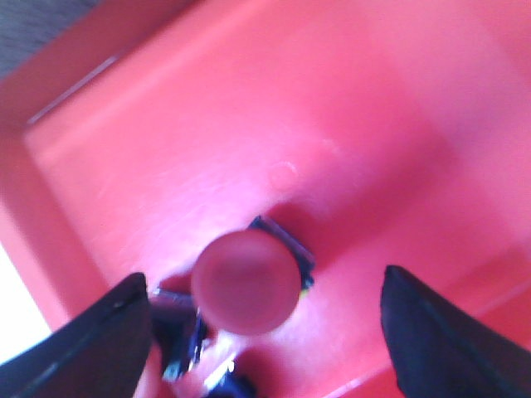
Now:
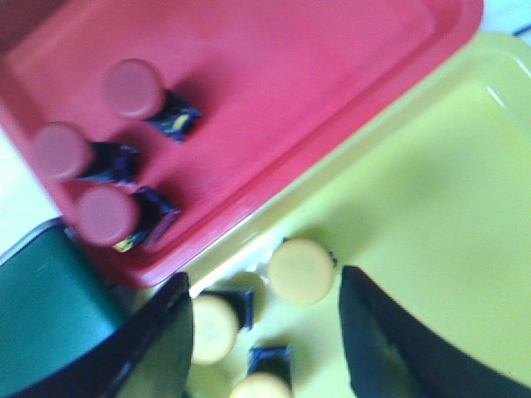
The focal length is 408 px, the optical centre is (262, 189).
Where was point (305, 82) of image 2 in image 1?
[491, 225]
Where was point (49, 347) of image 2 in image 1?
out of view
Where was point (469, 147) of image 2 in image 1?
out of view
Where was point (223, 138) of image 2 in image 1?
[350, 296]
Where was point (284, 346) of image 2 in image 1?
out of view
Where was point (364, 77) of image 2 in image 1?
out of view
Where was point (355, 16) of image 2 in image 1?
out of view
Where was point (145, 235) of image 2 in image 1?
out of view
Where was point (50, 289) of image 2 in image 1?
out of view
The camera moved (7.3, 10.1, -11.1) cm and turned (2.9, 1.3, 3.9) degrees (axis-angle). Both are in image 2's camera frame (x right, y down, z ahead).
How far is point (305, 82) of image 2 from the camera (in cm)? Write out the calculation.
Match in image 1: (491, 225)
Lens distortion: small
With the camera's turn undone = (491, 225) rotated by (-2.9, -1.3, -3.9) degrees = (483, 230)
Shift in x = 483 - 305 = 178 px
Pixels from centre = 483 - 262 = 221 px
Depth = (focal length * move right - pixels from centre * move ahead) / shift = (408 * 7.3 - 221 * (-11.1)) / 178 = (2978.4 - (-2453.1)) / 178 = 5431.5 / 178 = 30.5 cm
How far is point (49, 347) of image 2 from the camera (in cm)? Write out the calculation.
Match in image 1: out of view, so can't triangulate
Depth by eye ≈ 25.1 cm
